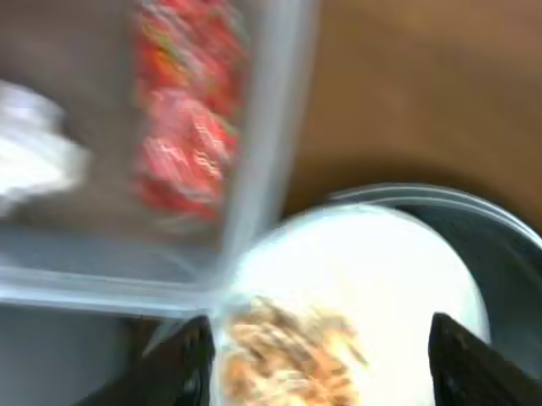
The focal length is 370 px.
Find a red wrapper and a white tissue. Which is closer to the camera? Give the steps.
Red wrapper: pixel (189, 125), depth ≈ 23.0 cm
White tissue: pixel (18, 148), depth ≈ 20.9 cm
Comparison: 20.9 < 23.0
Closer: white tissue
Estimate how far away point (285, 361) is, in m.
0.23
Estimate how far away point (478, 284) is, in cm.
27.3
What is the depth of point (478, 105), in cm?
27.7
